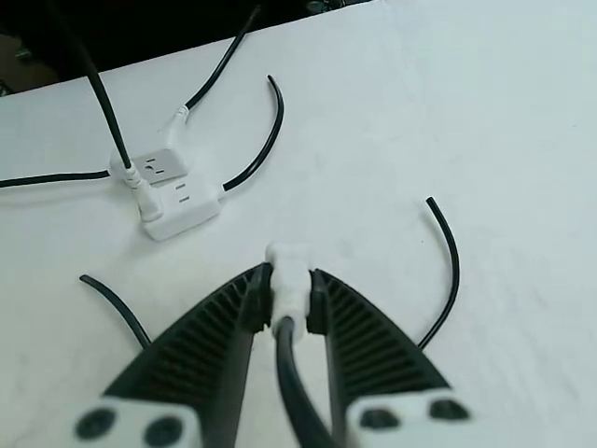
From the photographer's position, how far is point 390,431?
0.07 meters

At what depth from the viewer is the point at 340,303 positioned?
0.11 meters

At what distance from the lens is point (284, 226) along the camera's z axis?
0.886 feet

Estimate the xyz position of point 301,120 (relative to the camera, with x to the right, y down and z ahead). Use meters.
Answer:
(0.006, -0.072, 0.315)

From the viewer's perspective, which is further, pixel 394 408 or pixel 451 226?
pixel 451 226

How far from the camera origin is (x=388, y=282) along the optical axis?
23.6cm

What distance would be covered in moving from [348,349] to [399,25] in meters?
0.32

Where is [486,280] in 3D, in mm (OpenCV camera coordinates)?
(102, 33, 226)

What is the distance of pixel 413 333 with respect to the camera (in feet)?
0.72

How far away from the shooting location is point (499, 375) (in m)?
0.20

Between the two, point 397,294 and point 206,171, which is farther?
point 206,171

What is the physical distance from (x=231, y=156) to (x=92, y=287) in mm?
129

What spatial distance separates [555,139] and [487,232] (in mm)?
81

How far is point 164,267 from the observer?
10.76 inches

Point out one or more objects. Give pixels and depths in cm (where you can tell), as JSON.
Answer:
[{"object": "white plug", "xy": [288, 264]}, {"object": "outlet block", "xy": [183, 208], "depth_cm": 26.9}]

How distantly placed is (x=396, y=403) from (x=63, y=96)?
1.393 feet

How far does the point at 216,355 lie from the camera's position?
9.3 cm

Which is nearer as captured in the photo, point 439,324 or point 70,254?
point 439,324
